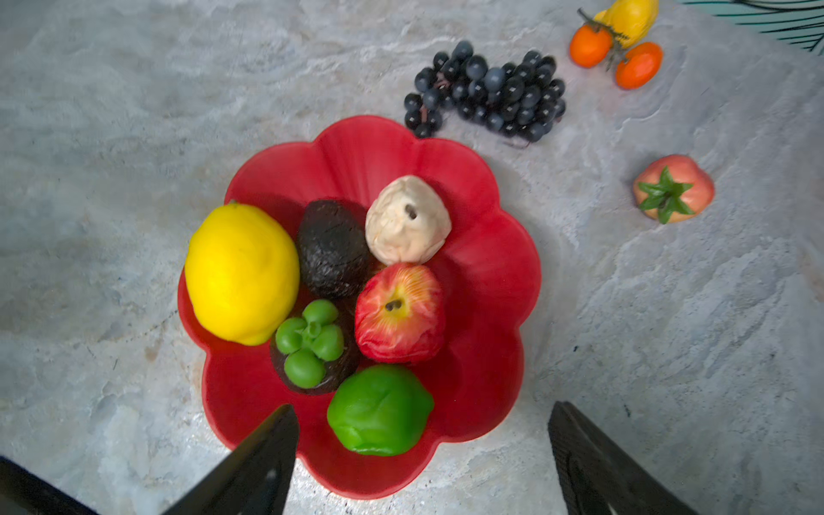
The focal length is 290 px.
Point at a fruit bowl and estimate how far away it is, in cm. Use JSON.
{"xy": [490, 267], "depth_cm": 24.4}
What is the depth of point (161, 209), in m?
0.271
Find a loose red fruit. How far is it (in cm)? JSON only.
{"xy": [674, 187], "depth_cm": 25.3}
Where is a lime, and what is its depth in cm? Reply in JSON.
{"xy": [379, 410], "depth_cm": 17.2}
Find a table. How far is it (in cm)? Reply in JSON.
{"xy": [133, 111], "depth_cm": 29.9}
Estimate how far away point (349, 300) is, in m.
0.224
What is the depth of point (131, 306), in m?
0.246
